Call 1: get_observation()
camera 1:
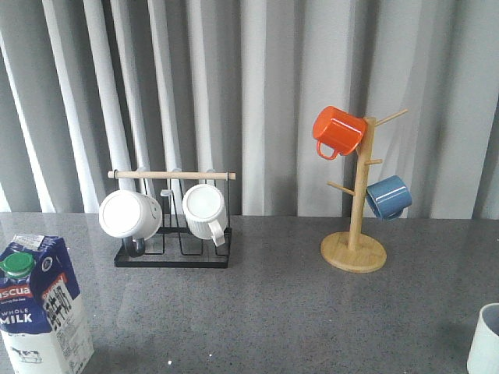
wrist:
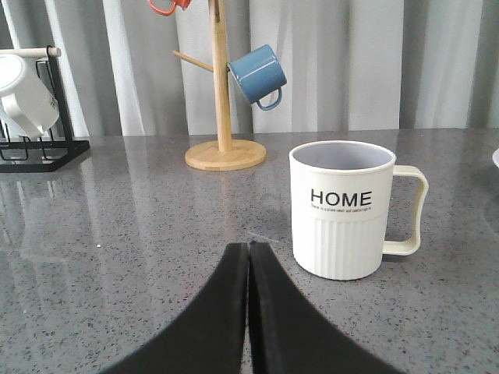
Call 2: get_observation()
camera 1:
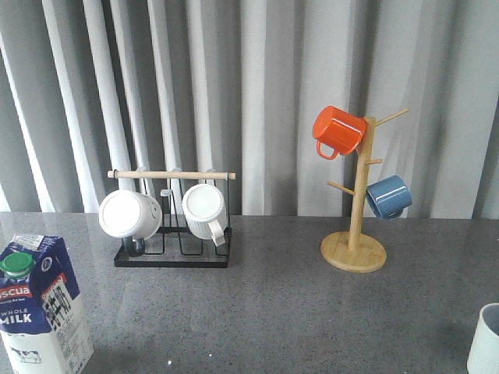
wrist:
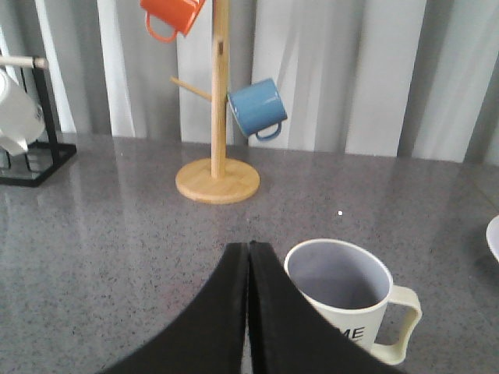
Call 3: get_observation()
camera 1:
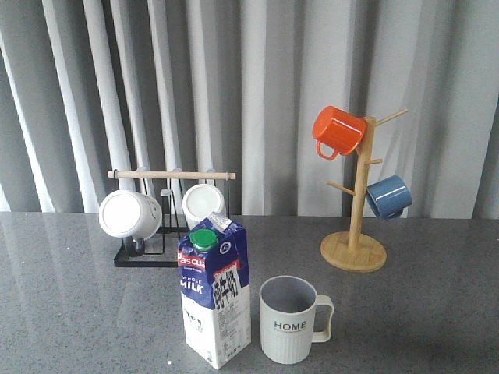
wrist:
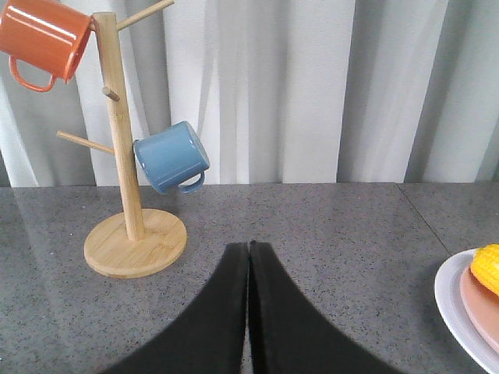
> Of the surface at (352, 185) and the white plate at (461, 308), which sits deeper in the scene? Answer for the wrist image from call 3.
The surface at (352, 185)
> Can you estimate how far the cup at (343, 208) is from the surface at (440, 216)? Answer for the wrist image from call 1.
~181 mm
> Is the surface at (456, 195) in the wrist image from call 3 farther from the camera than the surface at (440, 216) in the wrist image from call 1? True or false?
True
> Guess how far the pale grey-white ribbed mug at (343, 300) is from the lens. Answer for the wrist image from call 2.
~359 mm
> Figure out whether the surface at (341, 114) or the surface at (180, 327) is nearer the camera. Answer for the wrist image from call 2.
The surface at (180, 327)
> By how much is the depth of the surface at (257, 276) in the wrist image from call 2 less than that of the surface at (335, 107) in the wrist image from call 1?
664 mm
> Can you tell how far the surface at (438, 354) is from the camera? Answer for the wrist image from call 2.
~356 mm
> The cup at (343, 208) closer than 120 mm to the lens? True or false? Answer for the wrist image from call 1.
False
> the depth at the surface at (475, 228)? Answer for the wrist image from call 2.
~535 mm
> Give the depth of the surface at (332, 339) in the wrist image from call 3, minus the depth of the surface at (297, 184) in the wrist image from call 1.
-239 mm
